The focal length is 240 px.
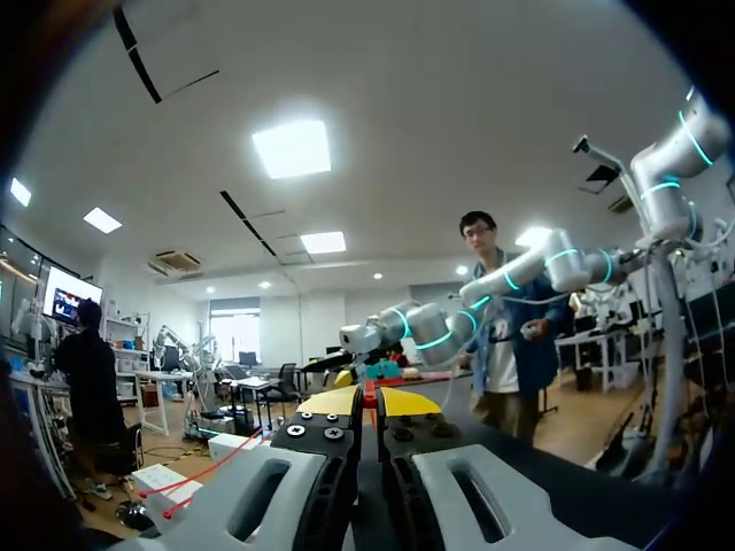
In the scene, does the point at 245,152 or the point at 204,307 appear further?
the point at 204,307

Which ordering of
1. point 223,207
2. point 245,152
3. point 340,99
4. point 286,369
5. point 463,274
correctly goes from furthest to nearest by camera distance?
point 463,274
point 286,369
point 223,207
point 245,152
point 340,99

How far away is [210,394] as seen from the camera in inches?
85.49

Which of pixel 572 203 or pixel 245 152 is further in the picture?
pixel 572 203

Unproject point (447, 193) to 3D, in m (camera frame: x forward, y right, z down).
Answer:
(2.563, 0.849, -1.043)

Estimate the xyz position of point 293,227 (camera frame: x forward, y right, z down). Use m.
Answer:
(2.992, -1.038, -0.736)

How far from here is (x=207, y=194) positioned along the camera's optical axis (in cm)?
199.7

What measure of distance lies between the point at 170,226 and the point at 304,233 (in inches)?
76.39

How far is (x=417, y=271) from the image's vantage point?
15.682 ft

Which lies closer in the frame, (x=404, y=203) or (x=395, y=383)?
(x=395, y=383)

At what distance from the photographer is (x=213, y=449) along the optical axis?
0.301 m

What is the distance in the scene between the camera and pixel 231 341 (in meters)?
4.750

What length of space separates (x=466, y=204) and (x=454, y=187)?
44.6 cm

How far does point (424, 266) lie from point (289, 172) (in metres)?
3.226

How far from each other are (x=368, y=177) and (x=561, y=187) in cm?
248.2

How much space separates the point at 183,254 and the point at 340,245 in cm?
263.6

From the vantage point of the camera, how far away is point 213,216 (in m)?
2.381

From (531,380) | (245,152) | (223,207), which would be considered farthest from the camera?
(223,207)

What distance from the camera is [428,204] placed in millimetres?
2776

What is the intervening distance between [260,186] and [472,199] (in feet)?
7.915

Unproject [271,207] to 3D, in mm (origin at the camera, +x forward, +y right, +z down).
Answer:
(2480, -1145, -871)

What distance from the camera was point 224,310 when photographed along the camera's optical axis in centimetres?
483.7

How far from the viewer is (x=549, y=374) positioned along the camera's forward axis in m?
0.813
